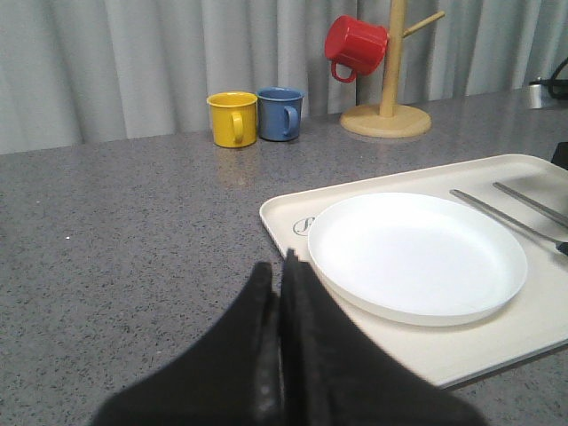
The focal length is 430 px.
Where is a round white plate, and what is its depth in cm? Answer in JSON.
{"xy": [419, 259], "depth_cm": 39.4}
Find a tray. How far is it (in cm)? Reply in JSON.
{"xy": [446, 355], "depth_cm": 30.1}
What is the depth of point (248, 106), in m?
0.63
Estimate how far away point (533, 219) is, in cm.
45.5
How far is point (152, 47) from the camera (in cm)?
65.8
